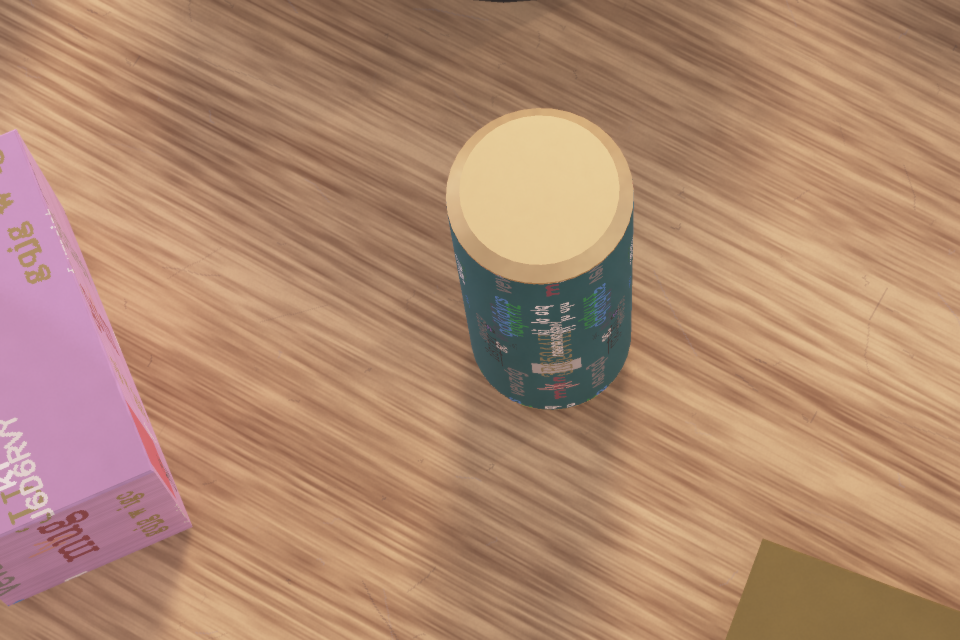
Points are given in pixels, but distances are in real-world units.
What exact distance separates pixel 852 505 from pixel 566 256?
16.6 centimetres

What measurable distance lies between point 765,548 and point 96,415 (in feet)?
0.693

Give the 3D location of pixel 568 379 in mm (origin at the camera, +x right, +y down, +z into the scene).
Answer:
(28, 19, 768)

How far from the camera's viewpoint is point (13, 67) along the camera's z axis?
2.797 feet

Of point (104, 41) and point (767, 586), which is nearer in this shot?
point (767, 586)

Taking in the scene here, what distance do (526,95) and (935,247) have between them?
0.148 meters

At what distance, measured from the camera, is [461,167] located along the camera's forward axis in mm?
688

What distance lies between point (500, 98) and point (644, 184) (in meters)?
0.059

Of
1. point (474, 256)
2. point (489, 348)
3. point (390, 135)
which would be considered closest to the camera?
point (474, 256)

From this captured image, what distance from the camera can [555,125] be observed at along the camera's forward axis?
690mm

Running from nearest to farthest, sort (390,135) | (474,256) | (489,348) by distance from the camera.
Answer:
1. (474,256)
2. (489,348)
3. (390,135)

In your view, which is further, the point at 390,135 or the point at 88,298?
the point at 390,135

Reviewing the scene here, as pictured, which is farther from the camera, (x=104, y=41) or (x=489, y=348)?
(x=104, y=41)

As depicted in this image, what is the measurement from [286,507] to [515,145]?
0.563ft

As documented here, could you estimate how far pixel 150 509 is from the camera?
761mm

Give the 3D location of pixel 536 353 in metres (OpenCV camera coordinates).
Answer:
(0.017, 0.010, 0.741)

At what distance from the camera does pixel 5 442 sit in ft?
2.409

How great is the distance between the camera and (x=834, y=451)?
0.793 m

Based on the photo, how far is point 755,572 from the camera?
2.497 feet

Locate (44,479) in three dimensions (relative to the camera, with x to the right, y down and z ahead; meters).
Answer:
(-0.130, 0.048, 0.730)

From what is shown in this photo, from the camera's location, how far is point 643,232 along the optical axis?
2.693ft

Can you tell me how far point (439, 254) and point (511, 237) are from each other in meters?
0.144

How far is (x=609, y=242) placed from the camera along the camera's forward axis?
680 millimetres
